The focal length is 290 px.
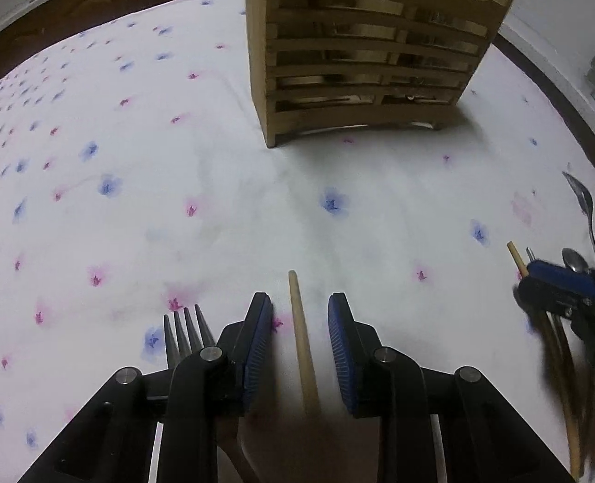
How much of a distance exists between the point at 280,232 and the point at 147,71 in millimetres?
194

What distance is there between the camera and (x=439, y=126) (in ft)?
0.632

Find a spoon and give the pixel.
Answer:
[581,204]

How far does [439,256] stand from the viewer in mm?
145

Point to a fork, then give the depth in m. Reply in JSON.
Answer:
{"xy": [185, 329], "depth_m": 0.117}

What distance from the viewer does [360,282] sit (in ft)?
0.443

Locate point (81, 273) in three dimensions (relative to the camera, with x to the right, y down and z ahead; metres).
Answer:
(-0.115, 0.018, 0.120)

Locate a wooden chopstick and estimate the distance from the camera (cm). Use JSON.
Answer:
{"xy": [303, 343], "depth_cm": 12.1}

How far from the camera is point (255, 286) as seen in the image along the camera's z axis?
0.424 feet

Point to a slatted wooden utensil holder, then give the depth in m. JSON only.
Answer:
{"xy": [371, 46], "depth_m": 0.116}

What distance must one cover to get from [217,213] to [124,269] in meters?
0.057

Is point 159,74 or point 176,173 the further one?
point 159,74

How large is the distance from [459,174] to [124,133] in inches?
9.22

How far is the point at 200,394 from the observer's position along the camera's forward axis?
6.3cm

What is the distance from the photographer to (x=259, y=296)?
11.9cm

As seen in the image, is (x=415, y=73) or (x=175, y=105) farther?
(x=175, y=105)

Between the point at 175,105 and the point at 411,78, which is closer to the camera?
the point at 411,78

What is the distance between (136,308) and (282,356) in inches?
2.82

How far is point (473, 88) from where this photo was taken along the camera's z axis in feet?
0.760

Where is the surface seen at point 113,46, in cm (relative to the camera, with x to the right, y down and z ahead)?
(-20.5, -21.5, 21.2)

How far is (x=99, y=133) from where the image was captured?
0.159m
